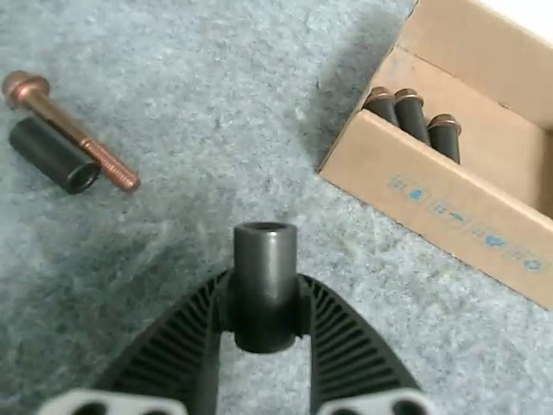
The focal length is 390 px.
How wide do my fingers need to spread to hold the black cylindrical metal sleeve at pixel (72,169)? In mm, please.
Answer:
17 millimeters
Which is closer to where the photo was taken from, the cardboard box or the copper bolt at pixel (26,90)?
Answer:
the copper bolt
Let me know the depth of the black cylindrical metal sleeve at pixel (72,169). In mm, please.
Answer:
160 millimeters
